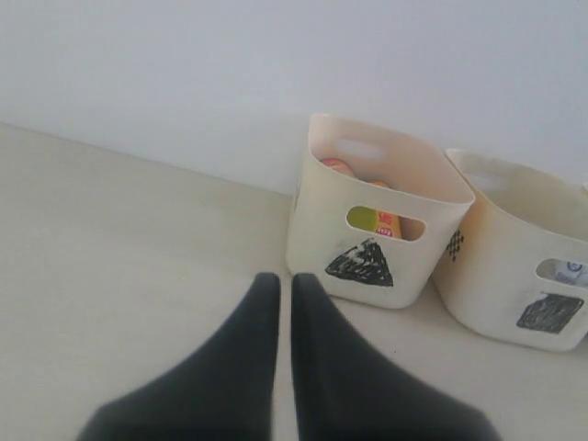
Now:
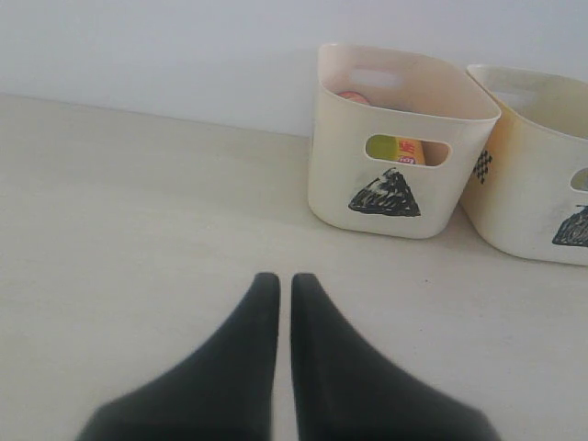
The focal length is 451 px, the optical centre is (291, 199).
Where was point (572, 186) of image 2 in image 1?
[538, 273]
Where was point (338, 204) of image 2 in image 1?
[315, 267]
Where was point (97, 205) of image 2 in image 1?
[77, 244]
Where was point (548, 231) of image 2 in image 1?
[512, 314]
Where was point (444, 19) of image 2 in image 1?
[427, 105]
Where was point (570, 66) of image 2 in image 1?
[539, 159]
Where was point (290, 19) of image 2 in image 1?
[286, 88]
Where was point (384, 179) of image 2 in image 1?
[362, 248]
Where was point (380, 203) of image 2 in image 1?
[356, 270]
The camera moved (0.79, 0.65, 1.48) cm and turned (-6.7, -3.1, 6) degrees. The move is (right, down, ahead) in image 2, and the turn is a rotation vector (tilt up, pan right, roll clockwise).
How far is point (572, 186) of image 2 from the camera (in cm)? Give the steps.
Match in image 1: (538, 273)
Lens distortion: small
Without the rotation = (538, 273) rotated by (6.7, 3.1, -6) degrees = (572, 193)
Shift in y = 193 - 186 = 7 px, too small to triangulate
Estimated depth ≈ 42.3 cm
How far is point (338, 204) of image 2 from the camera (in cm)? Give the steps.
Match in image 1: (315, 267)
Lens distortion: small
Without the rotation = (315, 267) rotated by (6.7, 3.1, -6) degrees = (343, 210)
Shift in y = 210 - 204 = 6 px, too small to triangulate
Estimated depth ≈ 46.0 cm
